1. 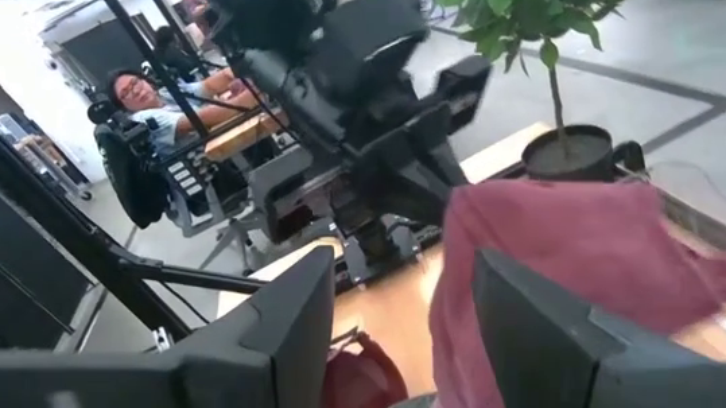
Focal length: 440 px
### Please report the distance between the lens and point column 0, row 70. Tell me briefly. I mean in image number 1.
Point column 0, row 70 sits 412.9 cm from the camera.

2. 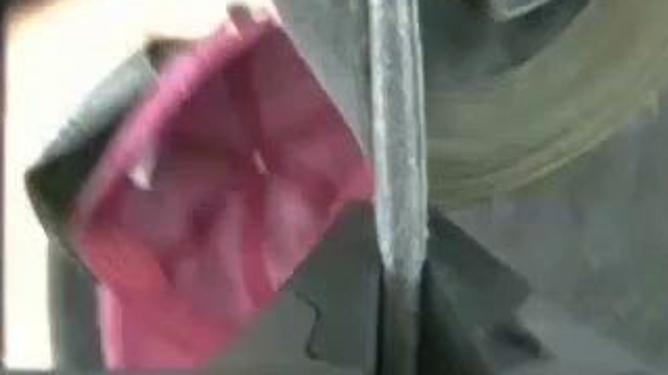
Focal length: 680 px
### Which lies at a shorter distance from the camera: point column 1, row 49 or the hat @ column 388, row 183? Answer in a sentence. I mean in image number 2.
Between point column 1, row 49 and the hat @ column 388, row 183, the one closer to the camera is the hat @ column 388, row 183.

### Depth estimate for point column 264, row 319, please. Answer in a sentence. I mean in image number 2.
The image puts point column 264, row 319 at a depth of 6.9 cm.

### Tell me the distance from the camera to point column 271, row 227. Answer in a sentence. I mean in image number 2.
The z-distance from the camera to point column 271, row 227 is 43.2 cm.

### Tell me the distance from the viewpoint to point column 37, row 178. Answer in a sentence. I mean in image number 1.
In camera coordinates, point column 37, row 178 has a depth of 57.2 cm.

